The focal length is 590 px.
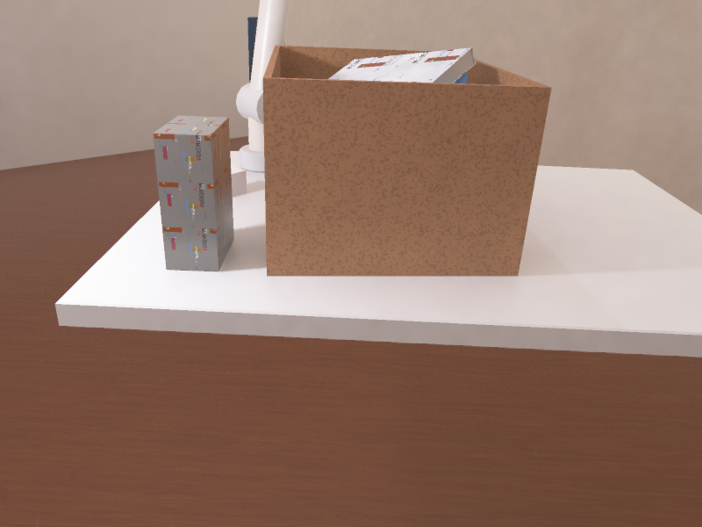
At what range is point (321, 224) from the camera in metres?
0.657

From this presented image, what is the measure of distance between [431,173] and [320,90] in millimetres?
149

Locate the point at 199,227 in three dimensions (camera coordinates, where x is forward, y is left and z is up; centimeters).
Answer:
(65.9, 17.0, 4.1)

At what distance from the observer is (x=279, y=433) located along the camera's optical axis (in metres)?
1.538

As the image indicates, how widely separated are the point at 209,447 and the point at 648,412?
48.45 inches

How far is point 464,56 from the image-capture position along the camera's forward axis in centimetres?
74.3

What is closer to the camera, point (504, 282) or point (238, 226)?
point (504, 282)

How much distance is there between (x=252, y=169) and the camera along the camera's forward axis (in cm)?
105.8

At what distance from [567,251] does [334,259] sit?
326mm

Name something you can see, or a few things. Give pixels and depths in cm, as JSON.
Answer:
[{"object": "box", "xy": [195, 191], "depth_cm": 64.2}]

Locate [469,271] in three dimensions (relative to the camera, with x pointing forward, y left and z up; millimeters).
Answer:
(698, -141, -10)

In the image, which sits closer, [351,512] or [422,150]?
[422,150]

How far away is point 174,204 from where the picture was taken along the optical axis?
648 mm

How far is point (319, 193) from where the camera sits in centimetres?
64.2

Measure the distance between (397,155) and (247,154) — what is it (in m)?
0.490

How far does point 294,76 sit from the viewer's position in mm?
963

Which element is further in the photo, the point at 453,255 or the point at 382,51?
the point at 382,51

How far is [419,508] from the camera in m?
1.333
